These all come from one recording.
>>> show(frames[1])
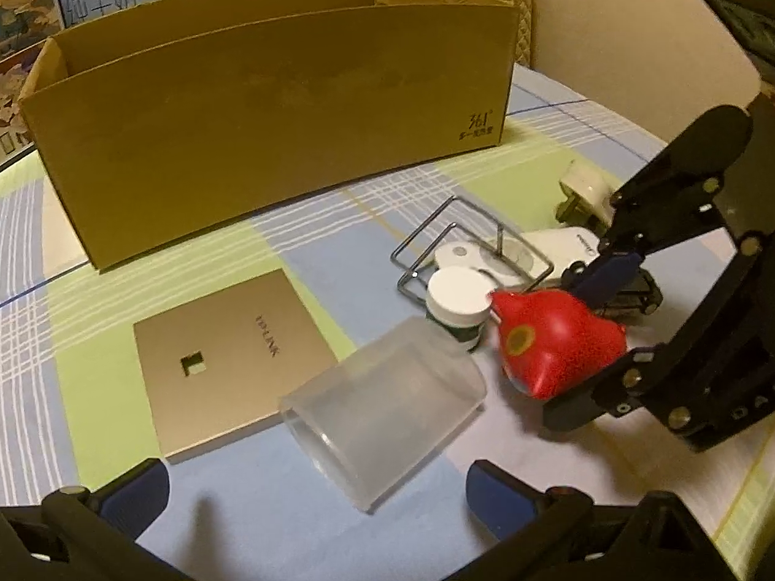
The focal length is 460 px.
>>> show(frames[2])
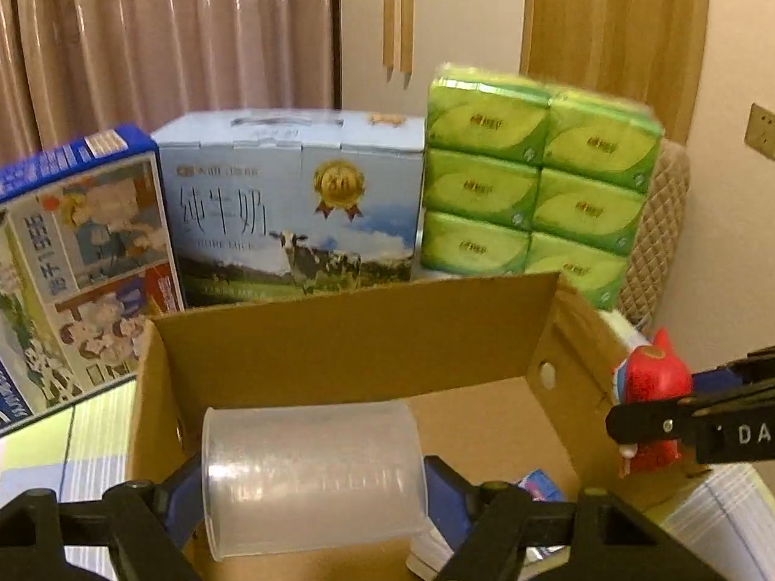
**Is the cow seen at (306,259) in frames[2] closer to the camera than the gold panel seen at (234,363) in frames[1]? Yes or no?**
no

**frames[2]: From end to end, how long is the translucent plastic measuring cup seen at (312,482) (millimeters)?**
68 mm

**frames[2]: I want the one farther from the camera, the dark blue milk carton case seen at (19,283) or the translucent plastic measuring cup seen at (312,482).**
the dark blue milk carton case

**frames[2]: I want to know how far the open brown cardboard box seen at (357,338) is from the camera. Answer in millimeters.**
350 mm

